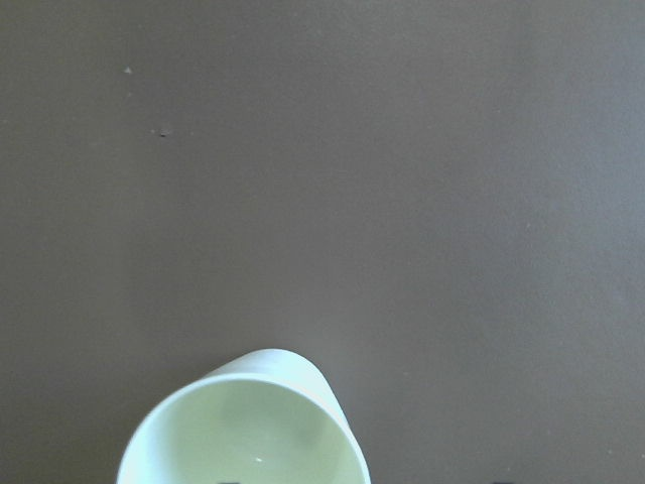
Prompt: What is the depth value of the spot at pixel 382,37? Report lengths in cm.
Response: Approximately 23 cm.

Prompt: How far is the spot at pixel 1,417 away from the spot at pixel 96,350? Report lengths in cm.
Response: Approximately 6 cm.

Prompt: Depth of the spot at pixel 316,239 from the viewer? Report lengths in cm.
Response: Approximately 22 cm.

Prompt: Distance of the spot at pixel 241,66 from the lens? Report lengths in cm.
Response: Approximately 23 cm.

